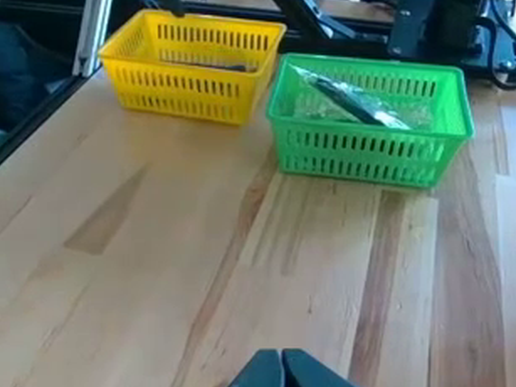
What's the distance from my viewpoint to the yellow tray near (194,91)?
~49.4 cm.
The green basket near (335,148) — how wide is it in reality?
~15.4 cm.
